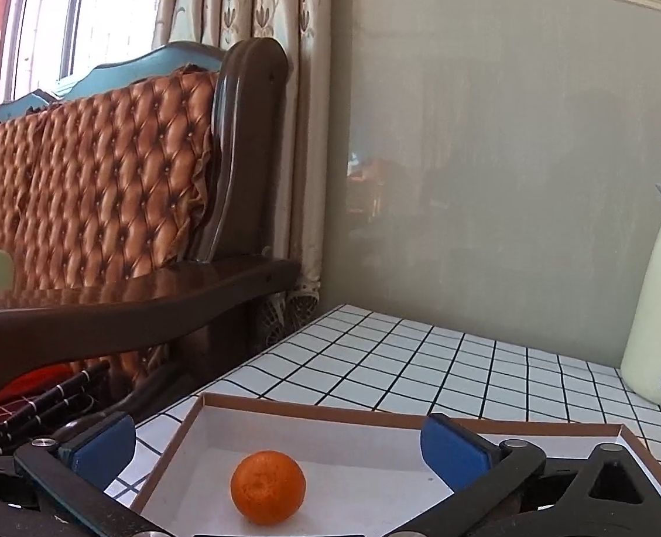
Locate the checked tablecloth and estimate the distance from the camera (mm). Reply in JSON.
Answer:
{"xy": [455, 363], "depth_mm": 490}

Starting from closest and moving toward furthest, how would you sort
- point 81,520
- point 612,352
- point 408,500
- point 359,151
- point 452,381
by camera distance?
point 81,520
point 408,500
point 452,381
point 612,352
point 359,151

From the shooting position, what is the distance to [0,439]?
1.190 ft

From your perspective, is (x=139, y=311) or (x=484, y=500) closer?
(x=484, y=500)

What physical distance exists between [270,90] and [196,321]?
1.187ft

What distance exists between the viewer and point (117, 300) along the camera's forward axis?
35.3 cm

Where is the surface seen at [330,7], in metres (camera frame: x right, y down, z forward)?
(0.011, -0.419, 0.615)

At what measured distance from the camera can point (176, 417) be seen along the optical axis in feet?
1.034

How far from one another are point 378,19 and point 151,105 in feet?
1.240

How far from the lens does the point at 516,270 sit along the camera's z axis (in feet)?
1.948

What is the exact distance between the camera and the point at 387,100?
63.6cm

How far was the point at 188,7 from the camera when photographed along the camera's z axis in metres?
0.648

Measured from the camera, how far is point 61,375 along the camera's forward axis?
50.3 cm

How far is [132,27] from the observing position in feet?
3.325

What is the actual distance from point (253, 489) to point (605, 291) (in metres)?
0.550

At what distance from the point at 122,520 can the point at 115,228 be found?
0.608 metres

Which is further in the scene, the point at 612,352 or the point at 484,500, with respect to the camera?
the point at 612,352

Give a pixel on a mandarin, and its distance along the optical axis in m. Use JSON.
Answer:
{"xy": [267, 487], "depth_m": 0.220}

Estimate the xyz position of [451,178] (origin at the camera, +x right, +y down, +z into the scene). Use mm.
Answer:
(178, -133, 617)
